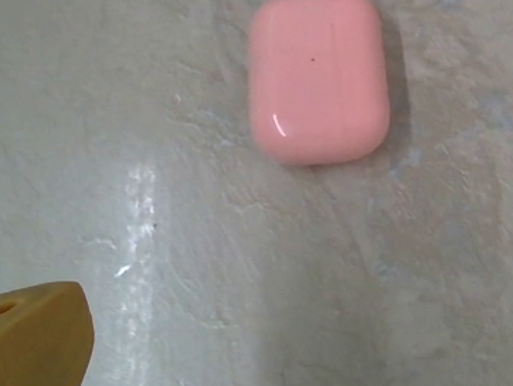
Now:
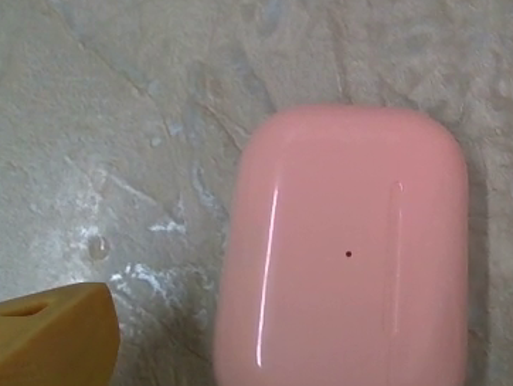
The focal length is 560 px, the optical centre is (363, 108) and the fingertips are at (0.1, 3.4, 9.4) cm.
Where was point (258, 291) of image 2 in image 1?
[268, 89]
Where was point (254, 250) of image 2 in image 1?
[263, 70]
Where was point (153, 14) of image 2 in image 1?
out of view
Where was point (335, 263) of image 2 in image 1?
[306, 66]
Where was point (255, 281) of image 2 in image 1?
[265, 85]
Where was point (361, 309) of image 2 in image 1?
[323, 86]
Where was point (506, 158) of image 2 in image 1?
[410, 14]
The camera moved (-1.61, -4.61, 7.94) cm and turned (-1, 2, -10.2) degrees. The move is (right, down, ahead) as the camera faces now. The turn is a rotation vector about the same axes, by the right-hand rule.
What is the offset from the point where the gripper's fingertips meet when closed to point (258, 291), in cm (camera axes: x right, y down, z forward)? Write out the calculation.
Same point in image 1: (268, 89)
Lens distortion: small
Without the rotation = (268, 89) rotated by (1, -2, 10.2) degrees = (254, 61)
Shift in y = 61 − 291 = -230 px
Pixels from centre = 61 − 108 = -47 px
Depth = (focal length × move down − pixels from centre × move ahead) / shift = (560 × (-4.61) − (-47) × 7.94) / (-230) = (-2581.6 − (-373.18)) / (-230) = -2208.42 / (-230) = 9.6 cm
Right of the camera = (x − centre x) × depth / focal length = (258 − 363) × 9.6 / 560 = -1.8 cm
Down from the camera = (y − centre y) × depth / focal length = (291 − 108) × 9.6 / 560 = 3.1 cm
From the fingertips = (right, down, depth) − fingertips = (-1.8, 3.1, 9.6) − (0.1, 3.4, 9.4) = (-1.9, -0.3, 0.2) cm
Is that point where the fingertips would close? yes
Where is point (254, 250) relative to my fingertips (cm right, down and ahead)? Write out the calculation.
Same point in image 1: (263, 70)
Lens distortion: small
Without the rotation = (263, 70) rotated by (1, -2, 10.2) degrees = (252, 41)
Shift in y = 41 − 250 = -209 px
Pixels from centre = 41 − 108 = -67 px
Depth = (focal length × move down − pixels from centre × move ahead) / shift = (560 × (-4.61) − (-67) × 7.94) / (-209) = (-2581.6 − (-531.98)) / (-209) = -2049.62 / (-209) = 9.8 cm
Right of the camera = (x − centre x) × depth / focal length = (254 − 363) × 9.8 / 560 = -1.9 cm
Down from the camera = (y − centre y) × depth / focal length = (250 − 108) × 9.8 / 560 = 2.5 cm
From the fingertips = (right, down, depth) − fingertips = (-1.9, 2.5, 9.8) − (0.1, 3.4, 9.4) = (-2.0, -0.9, 0.4) cm
Is that point where the fingertips would close? maybe
